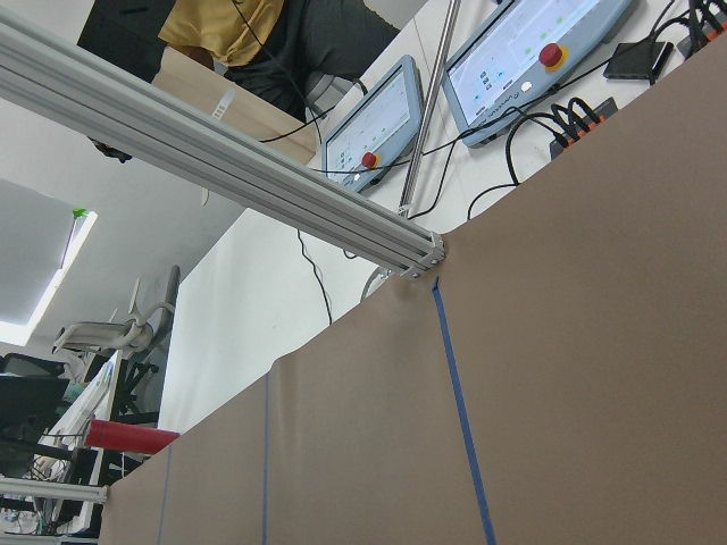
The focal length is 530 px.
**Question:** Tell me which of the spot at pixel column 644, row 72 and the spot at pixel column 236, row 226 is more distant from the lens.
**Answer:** The spot at pixel column 236, row 226

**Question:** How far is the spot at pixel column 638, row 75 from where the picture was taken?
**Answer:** 63.0 centimeters

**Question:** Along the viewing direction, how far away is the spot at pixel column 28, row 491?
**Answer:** 124.5 centimeters

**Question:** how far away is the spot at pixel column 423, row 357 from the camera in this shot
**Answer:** 62.2 centimeters

